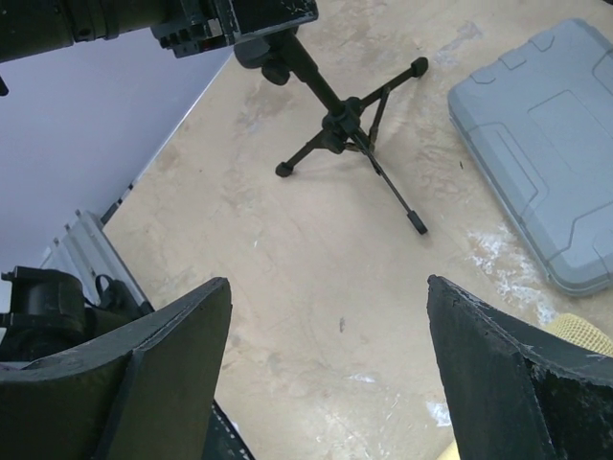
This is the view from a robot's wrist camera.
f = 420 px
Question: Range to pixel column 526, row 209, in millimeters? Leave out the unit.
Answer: 275

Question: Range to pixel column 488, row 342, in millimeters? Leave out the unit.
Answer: 90

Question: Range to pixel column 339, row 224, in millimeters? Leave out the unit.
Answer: 415

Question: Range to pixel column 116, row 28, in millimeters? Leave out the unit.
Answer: 240

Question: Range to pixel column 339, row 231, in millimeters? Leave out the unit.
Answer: 412

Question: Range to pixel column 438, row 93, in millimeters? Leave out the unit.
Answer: 412

